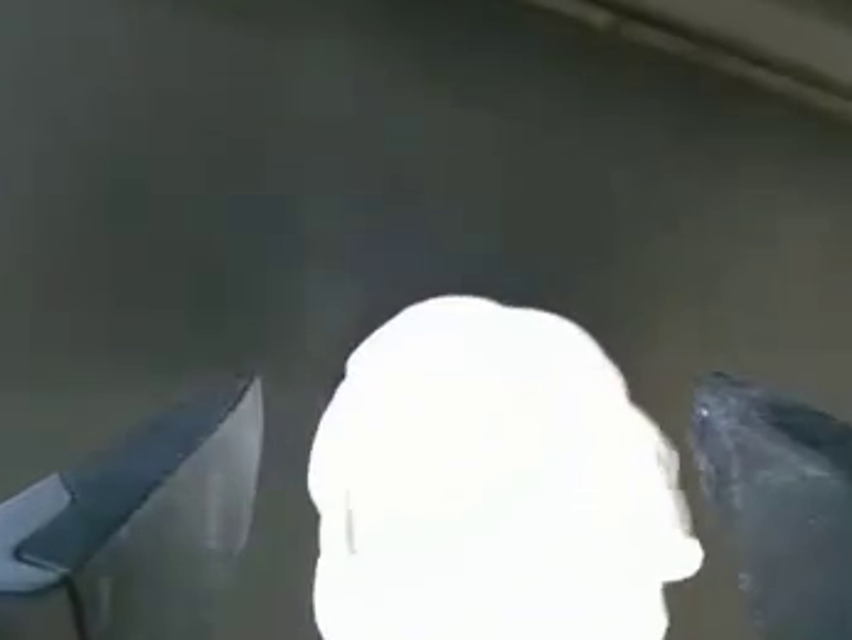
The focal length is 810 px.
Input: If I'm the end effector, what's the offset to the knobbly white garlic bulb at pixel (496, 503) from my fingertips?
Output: left: 0 cm, then down: 1 cm, then back: 1 cm
